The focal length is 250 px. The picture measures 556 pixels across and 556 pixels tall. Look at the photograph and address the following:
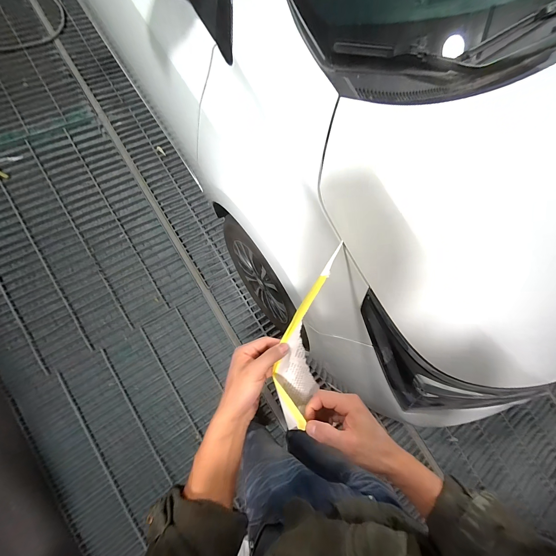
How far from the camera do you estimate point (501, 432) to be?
133.5 cm

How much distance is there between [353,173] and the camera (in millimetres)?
476

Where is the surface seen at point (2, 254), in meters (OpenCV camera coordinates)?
(-1.252, -0.106, 1.119)

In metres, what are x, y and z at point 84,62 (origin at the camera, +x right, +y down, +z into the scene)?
(-1.029, -1.144, 1.312)

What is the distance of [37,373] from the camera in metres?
1.040

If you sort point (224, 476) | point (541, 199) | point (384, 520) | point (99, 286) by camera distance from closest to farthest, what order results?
1. point (224, 476)
2. point (384, 520)
3. point (541, 199)
4. point (99, 286)

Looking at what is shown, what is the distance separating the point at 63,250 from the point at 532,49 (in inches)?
73.41

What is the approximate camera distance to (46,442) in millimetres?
989

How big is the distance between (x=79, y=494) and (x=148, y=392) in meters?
0.416

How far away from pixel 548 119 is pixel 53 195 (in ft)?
7.122

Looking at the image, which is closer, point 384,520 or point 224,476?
point 224,476

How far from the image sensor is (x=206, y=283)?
52.05 inches

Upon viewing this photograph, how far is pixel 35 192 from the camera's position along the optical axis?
3.920 feet

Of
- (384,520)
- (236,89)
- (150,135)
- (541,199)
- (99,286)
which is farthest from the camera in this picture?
(150,135)

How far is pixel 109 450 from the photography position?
104.2 cm

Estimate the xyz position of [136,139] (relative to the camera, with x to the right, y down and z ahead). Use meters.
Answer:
(-0.756, -0.743, 1.318)

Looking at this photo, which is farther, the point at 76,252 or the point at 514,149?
the point at 76,252

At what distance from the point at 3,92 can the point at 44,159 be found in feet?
1.200

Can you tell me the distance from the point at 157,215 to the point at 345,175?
1153mm

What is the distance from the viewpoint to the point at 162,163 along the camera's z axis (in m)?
1.353

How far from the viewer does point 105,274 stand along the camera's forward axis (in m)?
1.217

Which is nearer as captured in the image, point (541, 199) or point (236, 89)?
point (236, 89)

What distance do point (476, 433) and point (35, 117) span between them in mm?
2803
